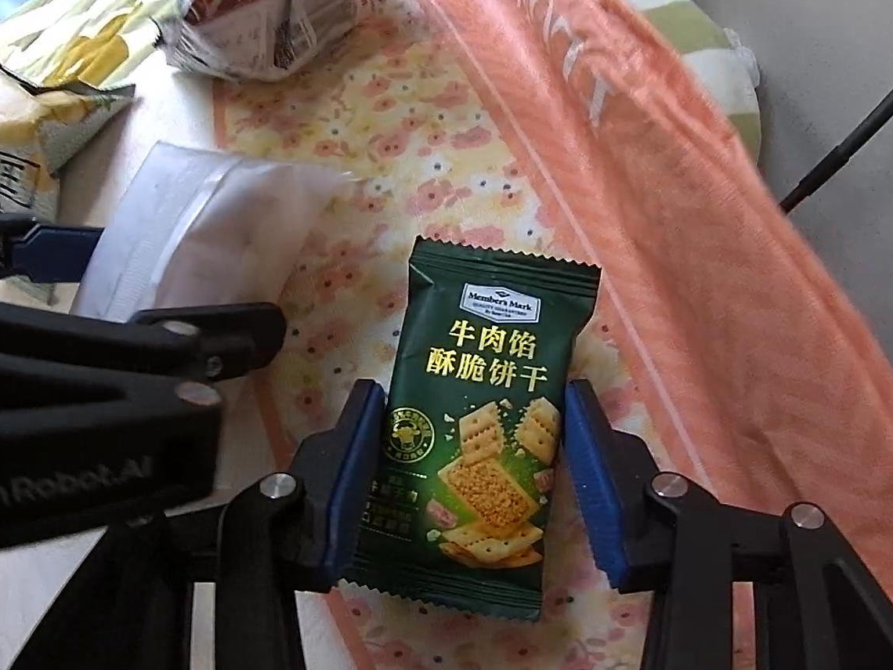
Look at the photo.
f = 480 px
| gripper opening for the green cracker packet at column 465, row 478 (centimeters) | 4.1 |
